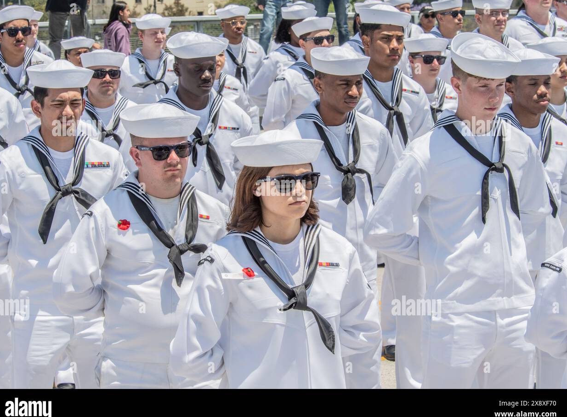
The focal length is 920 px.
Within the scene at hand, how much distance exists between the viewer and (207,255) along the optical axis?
4.03m

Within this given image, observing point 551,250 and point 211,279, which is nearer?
point 211,279

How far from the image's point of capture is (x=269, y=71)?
11.0 meters

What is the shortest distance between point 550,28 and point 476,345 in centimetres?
763

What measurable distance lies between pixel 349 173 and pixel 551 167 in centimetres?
159

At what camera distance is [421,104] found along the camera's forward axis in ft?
25.8

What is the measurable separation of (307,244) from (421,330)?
8.22 feet

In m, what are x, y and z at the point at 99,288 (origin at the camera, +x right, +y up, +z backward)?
(-0.95, -0.41, -4.76)

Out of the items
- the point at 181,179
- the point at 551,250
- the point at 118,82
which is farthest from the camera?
the point at 118,82

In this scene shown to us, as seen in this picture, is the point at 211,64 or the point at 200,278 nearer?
the point at 200,278

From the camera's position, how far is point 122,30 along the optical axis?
12591 mm

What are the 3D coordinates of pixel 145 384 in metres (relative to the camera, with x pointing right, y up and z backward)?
(-0.71, -0.90, -4.70)

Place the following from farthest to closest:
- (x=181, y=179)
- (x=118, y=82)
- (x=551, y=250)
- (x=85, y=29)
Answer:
1. (x=85, y=29)
2. (x=118, y=82)
3. (x=551, y=250)
4. (x=181, y=179)

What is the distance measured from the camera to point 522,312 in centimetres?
493

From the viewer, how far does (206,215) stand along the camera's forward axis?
489cm

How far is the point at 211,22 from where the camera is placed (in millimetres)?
16424

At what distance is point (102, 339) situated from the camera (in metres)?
4.93

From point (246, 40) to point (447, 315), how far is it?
8.17 metres

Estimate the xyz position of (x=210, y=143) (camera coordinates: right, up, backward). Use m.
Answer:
(-0.54, 0.48, -6.86)

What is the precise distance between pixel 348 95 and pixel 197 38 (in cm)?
154

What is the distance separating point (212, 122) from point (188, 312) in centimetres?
318

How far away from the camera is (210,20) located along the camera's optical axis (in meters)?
16.4
